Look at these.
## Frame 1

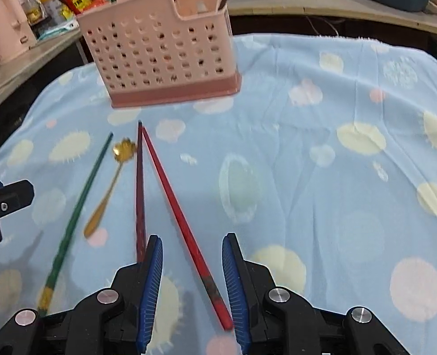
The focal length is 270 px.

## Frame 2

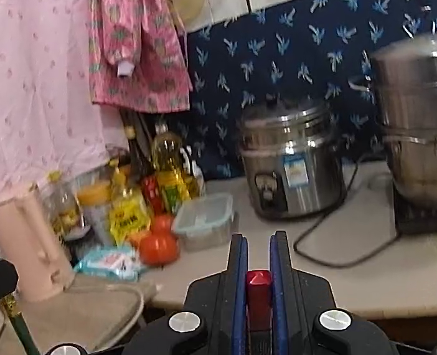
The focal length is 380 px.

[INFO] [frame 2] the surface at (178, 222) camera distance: 36 in
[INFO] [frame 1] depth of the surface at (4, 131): 22 in
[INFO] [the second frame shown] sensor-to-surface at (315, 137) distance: 33 in
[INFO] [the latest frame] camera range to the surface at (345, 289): 24 in
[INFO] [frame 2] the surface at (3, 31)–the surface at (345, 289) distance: 40 in
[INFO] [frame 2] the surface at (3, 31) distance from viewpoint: 34 in
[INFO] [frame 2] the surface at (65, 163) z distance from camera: 42 in
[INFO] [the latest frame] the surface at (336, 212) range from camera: 35 in
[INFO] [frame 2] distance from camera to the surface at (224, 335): 3 in
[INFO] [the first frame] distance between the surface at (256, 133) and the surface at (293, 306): 8 in
